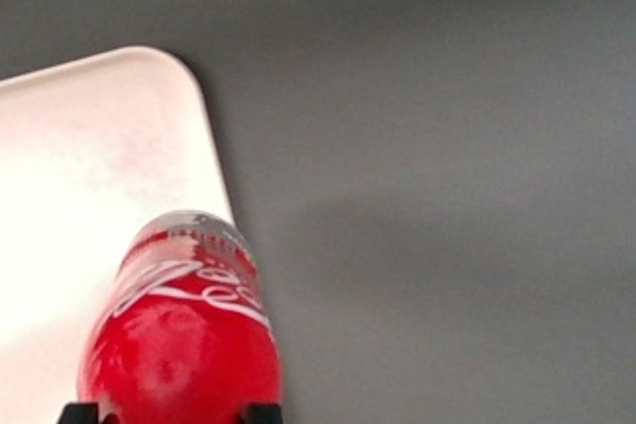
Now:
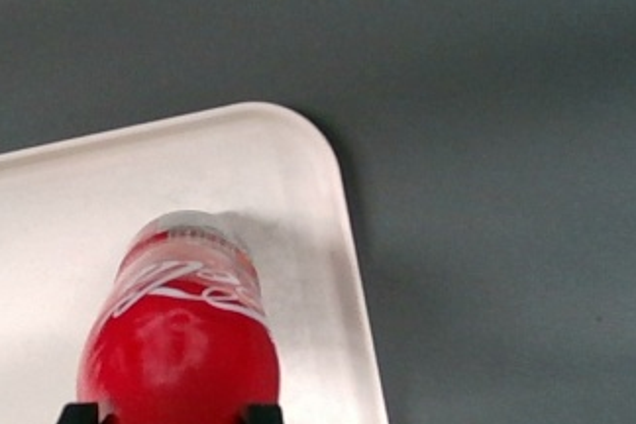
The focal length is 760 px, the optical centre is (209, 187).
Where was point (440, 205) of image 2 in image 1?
[279, 120]
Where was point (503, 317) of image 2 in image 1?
[328, 200]
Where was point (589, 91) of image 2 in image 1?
[384, 28]
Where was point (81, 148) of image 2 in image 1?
[3, 92]
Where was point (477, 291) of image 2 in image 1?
[309, 182]
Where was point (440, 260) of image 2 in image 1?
[281, 161]
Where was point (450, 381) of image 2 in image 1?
[292, 251]
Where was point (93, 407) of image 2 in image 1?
on the gripper
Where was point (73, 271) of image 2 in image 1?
[4, 188]
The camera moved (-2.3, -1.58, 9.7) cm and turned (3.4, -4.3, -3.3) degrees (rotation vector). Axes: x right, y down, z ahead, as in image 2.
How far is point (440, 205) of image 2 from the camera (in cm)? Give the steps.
In image 1: (279, 120)
Lens distortion: small
Corrected for the turn = (279, 120) rotated by (-3.4, 4.3, 3.3) degrees = (339, 171)
Shift in x = 339 − 440 = -101 px
Pixels from centre = 339 − 209 = 130 px
Depth = (focal length × move right − pixels from centre × move ahead) ÷ shift = (760 × (-2.3) − 130 × 9.7) ÷ (-101) = (-1748 − 1261) ÷ (-101) = -3009 ÷ (-101) = 29.8 cm
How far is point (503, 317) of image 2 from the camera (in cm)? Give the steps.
In image 1: (328, 200)
Lens distortion: small
Corrected for the turn = (328, 200) rotated by (-3.4, 4.3, 3.3) degrees = (385, 254)
Shift in x = 385 − 503 = -118 px
Pixels from centre = 385 − 209 = 176 px
Depth = (focal length × move right − pixels from centre × move ahead) ÷ shift = (760 × (-2.3) − 176 × 9.7) ÷ (-118) = (-1748 − 1707.2) ÷ (-118) = -3455.2 ÷ (-118) = 29.3 cm
